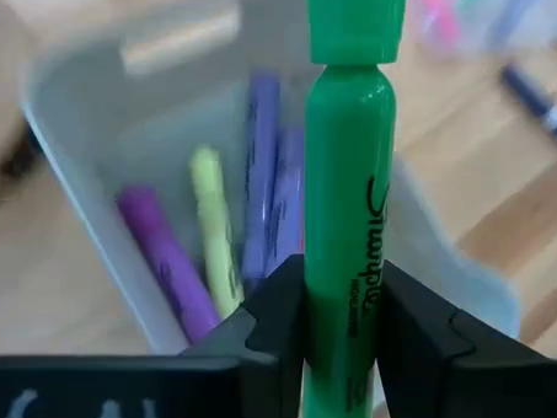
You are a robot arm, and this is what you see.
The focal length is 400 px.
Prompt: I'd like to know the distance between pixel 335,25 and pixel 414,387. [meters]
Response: About 0.064 meters.

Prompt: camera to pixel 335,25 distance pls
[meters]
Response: That's 0.067 meters.

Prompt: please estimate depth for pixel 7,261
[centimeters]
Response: Looks like 20.9 centimeters.

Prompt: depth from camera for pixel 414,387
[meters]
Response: Depth: 0.068 meters.

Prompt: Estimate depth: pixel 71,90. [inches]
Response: Roughly 6.5 inches.

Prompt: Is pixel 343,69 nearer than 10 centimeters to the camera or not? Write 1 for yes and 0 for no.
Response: 1

